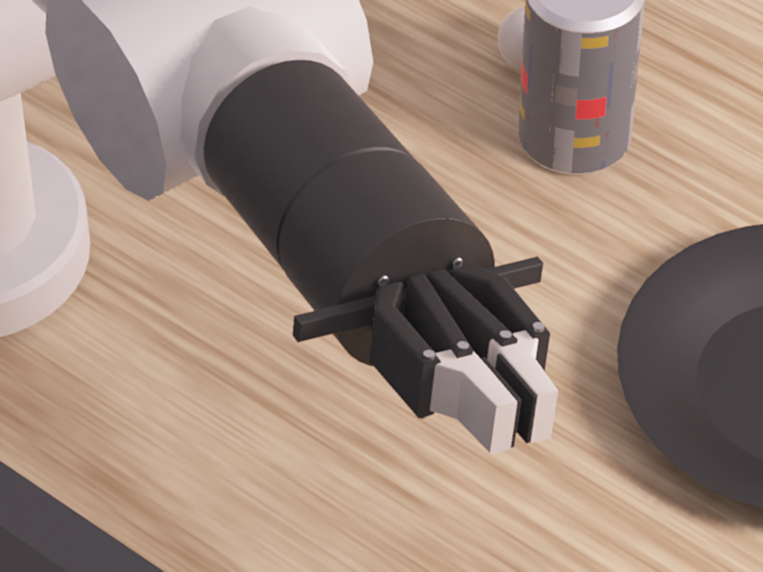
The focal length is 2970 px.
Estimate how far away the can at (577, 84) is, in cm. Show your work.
Physical size ≈ 6.5 cm
Edges: (521, 82), (635, 88)
Apparent size = √((635 - 521)² + (88 - 82)²) = 114 px
Depth = focal length × physical size / apparent size = 2970 × 6.5 / 114 = 169.3 cm
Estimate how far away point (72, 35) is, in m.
1.318
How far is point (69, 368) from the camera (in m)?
1.620
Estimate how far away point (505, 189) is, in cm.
170.8
